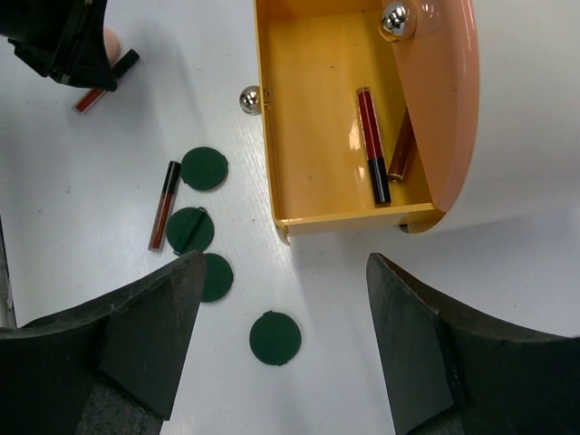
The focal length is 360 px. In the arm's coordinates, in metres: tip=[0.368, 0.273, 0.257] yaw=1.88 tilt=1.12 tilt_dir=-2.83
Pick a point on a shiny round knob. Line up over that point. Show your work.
Shiny round knob: pixel (400, 17)
Where the gripper would land: (296, 287)
Gap right in the picture ≈ 0.063 m
Gap up in the picture ≈ 0.139 m
Picture right, in the arm's axes = (cos(yaw), sin(yaw)) = (cos(1.88), sin(1.88)) = (-0.304, 0.953)
Picture up, in the arm's axes = (-sin(yaw), cos(yaw)) = (-0.953, -0.304)
Move = gap right × picture right + gap up × picture up = 0.063 × (-0.304, 0.953) + 0.139 × (-0.953, -0.304) = (-0.152, 0.018) m
Target = tip + move = (0.368, 0.273) + (-0.152, 0.018) = (0.216, 0.291) m
Distance to move = √((-0.152)² + 0.018²) = 0.153 m
Lined up before the move (within 0.02 m)? 0.153 ≥ 0.02, so no
